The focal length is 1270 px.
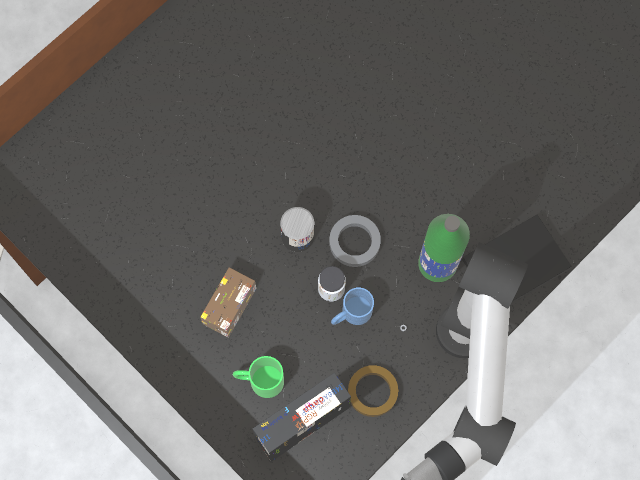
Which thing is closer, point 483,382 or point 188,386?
point 483,382

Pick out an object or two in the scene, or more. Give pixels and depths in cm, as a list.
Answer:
- jar (331, 283): 273.7 cm

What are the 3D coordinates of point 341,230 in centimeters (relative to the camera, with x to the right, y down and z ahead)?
(4.8, -2.1, 285.3)

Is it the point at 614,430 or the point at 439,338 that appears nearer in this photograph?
the point at 439,338

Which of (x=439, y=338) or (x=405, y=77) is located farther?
(x=405, y=77)

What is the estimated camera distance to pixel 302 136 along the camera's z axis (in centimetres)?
293.4

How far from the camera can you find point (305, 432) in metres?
2.652

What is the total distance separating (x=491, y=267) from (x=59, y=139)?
1140 mm

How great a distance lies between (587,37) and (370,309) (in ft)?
2.773

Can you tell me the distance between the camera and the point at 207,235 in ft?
9.403

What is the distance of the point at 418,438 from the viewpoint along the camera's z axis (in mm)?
3656

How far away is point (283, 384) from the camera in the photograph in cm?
275.7

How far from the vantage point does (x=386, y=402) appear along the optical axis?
273.8cm

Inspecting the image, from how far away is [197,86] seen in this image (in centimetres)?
296.7

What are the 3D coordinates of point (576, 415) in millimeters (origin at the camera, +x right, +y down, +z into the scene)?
(745, 509, 3678)

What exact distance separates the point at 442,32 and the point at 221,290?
2.712 feet

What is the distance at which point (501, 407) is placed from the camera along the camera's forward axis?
2.403 m

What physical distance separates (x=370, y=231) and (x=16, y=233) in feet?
2.624
